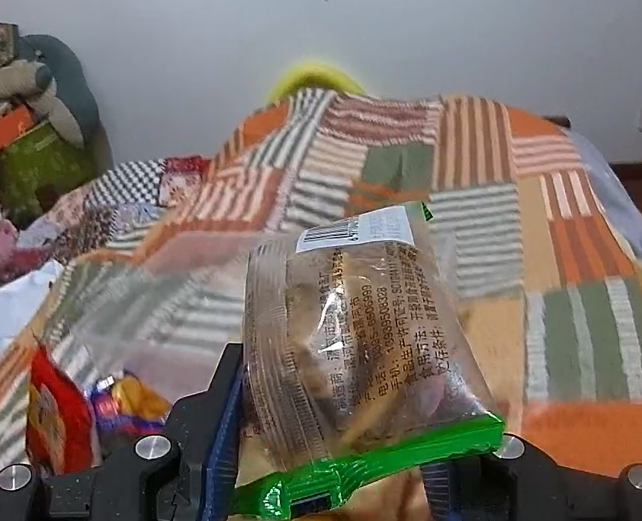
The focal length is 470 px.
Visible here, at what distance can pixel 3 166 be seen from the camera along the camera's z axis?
1375mm

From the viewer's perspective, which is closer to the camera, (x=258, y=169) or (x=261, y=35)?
(x=258, y=169)

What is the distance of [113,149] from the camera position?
5.932 feet

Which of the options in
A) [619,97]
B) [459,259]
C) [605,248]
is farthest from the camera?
[619,97]

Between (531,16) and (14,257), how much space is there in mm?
1712

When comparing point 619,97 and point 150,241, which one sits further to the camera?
point 619,97

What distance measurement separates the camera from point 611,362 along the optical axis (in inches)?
10.57

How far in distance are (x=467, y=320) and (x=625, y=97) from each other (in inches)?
62.29

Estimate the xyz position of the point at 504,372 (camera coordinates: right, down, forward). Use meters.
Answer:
(0.121, 0.075, 0.290)

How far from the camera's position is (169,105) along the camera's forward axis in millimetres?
1677

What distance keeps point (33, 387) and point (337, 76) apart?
148.2 centimetres

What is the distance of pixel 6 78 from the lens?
1.433 meters

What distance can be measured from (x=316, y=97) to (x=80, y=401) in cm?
73.5

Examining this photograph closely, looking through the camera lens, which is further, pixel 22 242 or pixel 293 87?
pixel 293 87

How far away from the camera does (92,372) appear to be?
0.391 metres

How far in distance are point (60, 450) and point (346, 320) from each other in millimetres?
212

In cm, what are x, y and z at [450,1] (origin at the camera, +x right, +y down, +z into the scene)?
(42.3, -84.4, 133.5)

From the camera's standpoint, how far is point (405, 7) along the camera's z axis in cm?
137.1

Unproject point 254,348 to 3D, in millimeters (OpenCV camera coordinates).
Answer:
(-14, 18, 97)

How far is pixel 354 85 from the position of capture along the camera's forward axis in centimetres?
154.3

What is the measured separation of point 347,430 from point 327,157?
647mm

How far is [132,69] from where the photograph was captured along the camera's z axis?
1603mm

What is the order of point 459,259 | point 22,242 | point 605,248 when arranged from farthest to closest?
point 22,242, point 459,259, point 605,248
